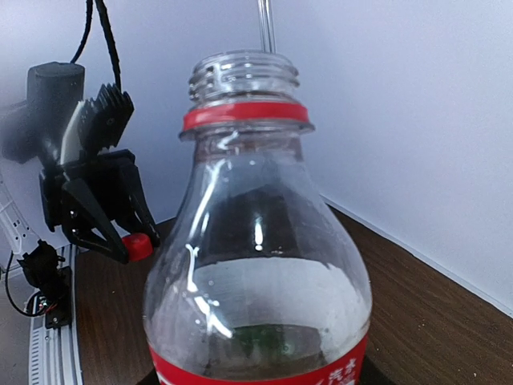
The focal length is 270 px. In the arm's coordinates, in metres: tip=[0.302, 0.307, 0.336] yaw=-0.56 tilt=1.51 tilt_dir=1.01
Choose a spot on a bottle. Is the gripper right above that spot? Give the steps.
Bottle: pixel (257, 297)
Spot straight below the gripper: (264, 336)
Error right in the picture ≈ 0.001 m
Error up in the picture ≈ -0.018 m (measured in the arm's xy plane; from this camera angle, the point appears above the landing spot)
Picture right, in the arm's axes = (cos(yaw), sin(yaw)) = (cos(-0.56), sin(-0.56)) = (0.847, -0.531)
Picture up, in the arm's axes = (-sin(yaw), cos(yaw)) = (0.531, 0.847)
Move = error right × picture right + error up × picture up = 0.001 × (0.847, -0.531) + (-0.018) × (0.531, 0.847) = (-0.009, -0.016) m
New position = tip + move = (0.302, 0.307) + (-0.009, -0.016) = (0.293, 0.291) m
Length of the move = √((-0.009)² + (-0.016)²) = 0.018 m
Lined up (within 0.02 m)? 0.018 < 0.02, so yes
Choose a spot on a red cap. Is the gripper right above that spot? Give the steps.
Red cap: pixel (138, 244)
Spot straight below the gripper: (264, 336)
Error right in the picture ≈ -0.104 m
Error up in the picture ≈ 0.104 m
Picture right, in the arm's axes = (cos(yaw), sin(yaw)) = (cos(-0.56), sin(-0.56)) = (0.847, -0.531)
Picture up, in the arm's axes = (-sin(yaw), cos(yaw)) = (0.531, 0.847)
Move = error right × picture right + error up × picture up = -0.104 × (0.847, -0.531) + 0.104 × (0.531, 0.847) = (-0.033, 0.143) m
New position = tip + move = (0.302, 0.307) + (-0.033, 0.143) = (0.269, 0.450) m
Length of the move = √((-0.033)² + 0.143²) = 0.147 m
Lined up (within 0.02 m)? 0.147 ≥ 0.02, so no
